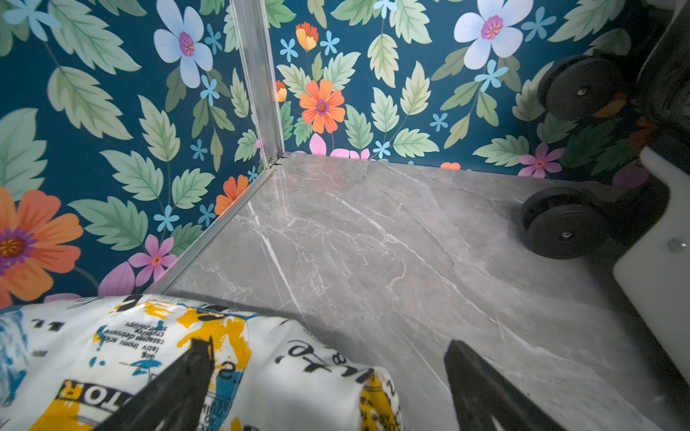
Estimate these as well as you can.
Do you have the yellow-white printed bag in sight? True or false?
True.
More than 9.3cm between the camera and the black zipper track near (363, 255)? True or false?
Not in view.
